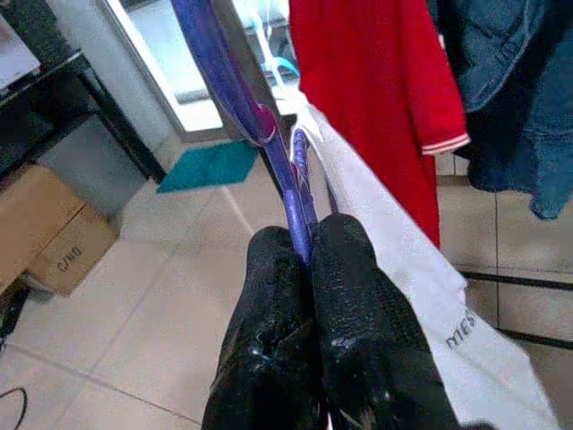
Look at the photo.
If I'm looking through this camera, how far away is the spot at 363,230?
3.6 inches
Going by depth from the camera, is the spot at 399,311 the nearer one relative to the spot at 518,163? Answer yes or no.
Yes
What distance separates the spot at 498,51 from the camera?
17.0 inches
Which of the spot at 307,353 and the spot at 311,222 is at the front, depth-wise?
The spot at 307,353
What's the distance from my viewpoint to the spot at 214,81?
2.5 inches
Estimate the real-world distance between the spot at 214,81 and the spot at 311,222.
1.7 inches
